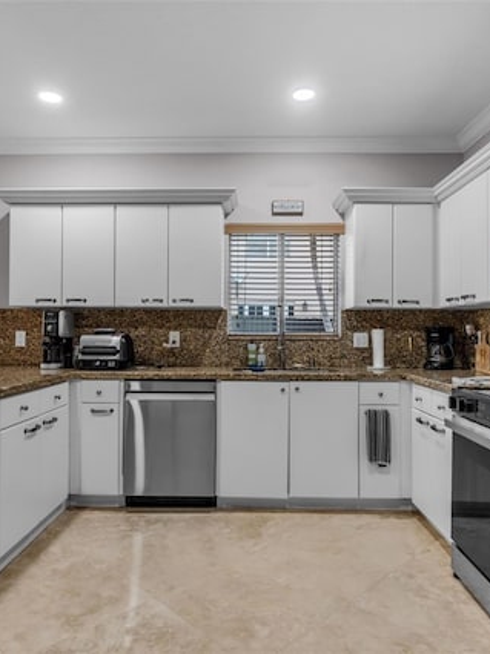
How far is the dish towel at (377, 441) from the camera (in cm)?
326.2
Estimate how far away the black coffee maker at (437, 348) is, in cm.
366.6
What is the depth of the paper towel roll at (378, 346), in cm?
373.6
